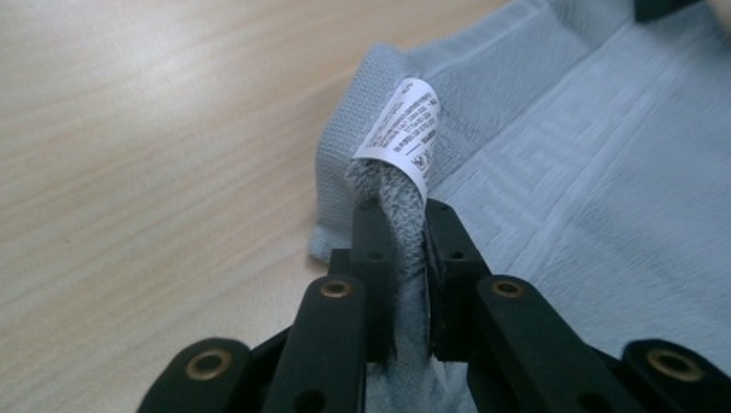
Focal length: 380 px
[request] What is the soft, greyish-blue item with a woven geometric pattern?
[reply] A towel.
[request] In this picture, how far from the camera is the point at (33, 239)? Measure in cm.
[reply] ~10.8 cm
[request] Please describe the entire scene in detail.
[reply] A black gripper with brass-coloured ringed holes is pinching a fold of a greyish-blue towel, from which a printed white tag protrudes. The towel bears a woven geometric border and lies on a pale surface with a wood-grain appearance. Part of another dark object is visible at the upper right edge.
[request] Please tell me the depth of the point at (441, 327) as seen from the camera. Measure in cm.
[reply] ~7.8 cm
[request] I want to know how far the white care label at (403, 132) is from the camera. Measure in cm.
[reply] ~10.3 cm
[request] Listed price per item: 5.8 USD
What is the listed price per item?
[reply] The listed price is 5.8 USD per item.
[request] What's the straight distance from the white care label at (403, 132) over to the point at (332, 294)? Measure in cm.
[reply] ~5.2 cm
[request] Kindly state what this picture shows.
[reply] The picture shows a black gripper grasping a greyish-blue towel near its printed tag on a light wood-grain surface.
